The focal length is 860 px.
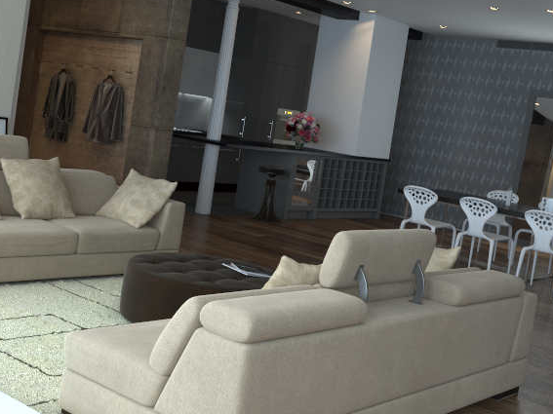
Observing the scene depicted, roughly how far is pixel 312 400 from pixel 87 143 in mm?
7454

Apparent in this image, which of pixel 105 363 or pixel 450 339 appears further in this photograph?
pixel 450 339

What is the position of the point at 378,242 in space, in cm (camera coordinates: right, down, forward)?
(46, 16, 391)

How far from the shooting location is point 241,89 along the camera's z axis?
13828mm

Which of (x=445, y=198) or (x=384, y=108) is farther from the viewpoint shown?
(x=384, y=108)

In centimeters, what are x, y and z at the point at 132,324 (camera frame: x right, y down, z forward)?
(-64, 52, 393)

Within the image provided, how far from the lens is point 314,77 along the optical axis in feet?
42.3

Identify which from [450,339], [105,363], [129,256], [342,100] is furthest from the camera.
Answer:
[342,100]

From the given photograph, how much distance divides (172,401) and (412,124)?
36.4ft

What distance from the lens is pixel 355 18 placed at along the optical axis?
1233cm

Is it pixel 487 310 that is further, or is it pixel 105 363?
pixel 487 310

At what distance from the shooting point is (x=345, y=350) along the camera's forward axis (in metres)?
3.56

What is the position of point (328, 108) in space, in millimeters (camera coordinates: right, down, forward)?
(767, -1460, 12738)

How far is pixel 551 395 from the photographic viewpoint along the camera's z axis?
5.13 meters

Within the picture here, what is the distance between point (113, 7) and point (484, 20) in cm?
479

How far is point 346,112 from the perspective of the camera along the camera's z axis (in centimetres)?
1252

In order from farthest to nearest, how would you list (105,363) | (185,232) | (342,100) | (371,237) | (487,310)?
(342,100) → (185,232) → (487,310) → (371,237) → (105,363)

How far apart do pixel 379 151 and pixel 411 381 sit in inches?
358

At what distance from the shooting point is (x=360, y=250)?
3809 mm

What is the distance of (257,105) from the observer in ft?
46.1

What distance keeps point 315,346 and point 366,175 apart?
9738mm

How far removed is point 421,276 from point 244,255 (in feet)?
13.9

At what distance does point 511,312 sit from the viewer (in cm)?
478
